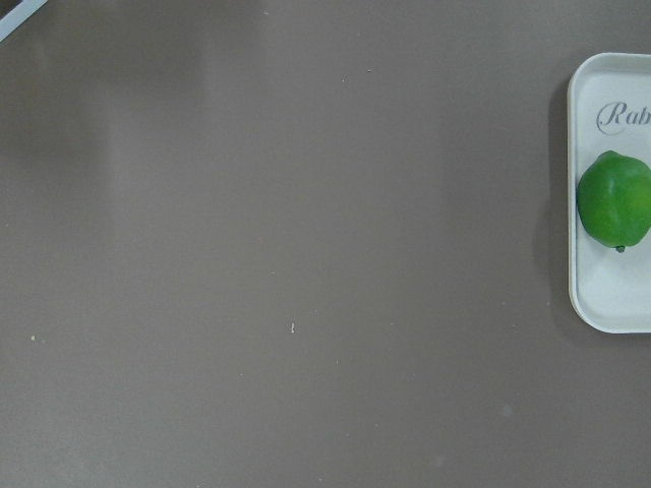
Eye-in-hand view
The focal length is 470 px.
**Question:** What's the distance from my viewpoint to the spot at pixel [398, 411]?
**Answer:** Approximately 0.361 m.

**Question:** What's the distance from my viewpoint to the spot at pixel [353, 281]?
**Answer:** Approximately 0.361 m.

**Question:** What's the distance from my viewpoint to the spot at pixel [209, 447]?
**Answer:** Approximately 0.348 m.

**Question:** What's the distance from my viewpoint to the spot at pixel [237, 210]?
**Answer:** Approximately 0.355 m.

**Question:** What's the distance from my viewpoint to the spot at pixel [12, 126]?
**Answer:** Approximately 0.343 m.

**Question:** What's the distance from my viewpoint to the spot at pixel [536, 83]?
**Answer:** Approximately 0.378 m.

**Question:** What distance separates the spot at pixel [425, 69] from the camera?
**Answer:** Approximately 0.370 m.

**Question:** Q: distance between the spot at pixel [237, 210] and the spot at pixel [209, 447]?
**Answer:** Approximately 0.176 m.

